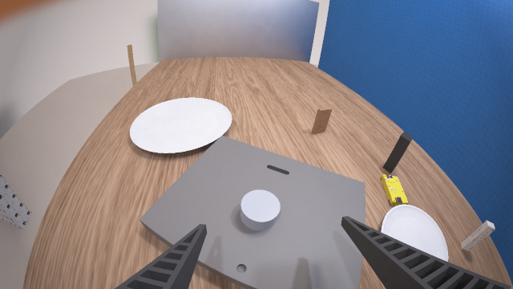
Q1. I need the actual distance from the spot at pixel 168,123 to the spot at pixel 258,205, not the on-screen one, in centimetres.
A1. 24.6cm

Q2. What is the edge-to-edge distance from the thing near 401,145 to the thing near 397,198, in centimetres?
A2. 1.4cm

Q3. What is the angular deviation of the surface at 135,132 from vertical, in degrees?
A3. 66 degrees

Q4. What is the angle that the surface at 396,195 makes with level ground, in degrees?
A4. 1 degree

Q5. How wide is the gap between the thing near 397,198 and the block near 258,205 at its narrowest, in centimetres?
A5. 5.2cm

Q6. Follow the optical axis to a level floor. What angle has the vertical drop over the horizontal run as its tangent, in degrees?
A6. 37 degrees

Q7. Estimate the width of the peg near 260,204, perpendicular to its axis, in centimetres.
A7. 3.5cm

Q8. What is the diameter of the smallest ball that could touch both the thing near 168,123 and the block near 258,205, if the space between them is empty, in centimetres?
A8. 0.7cm

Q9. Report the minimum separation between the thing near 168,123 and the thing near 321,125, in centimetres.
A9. 14.7cm

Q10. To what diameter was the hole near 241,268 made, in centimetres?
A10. 0.8cm

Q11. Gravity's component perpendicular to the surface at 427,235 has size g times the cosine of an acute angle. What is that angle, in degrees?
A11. 1 degree

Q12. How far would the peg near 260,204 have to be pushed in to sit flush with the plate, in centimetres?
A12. 1.7cm

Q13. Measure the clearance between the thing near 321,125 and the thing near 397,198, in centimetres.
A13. 13.8cm

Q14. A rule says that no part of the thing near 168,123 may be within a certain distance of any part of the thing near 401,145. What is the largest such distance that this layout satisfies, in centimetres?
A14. 27.4cm

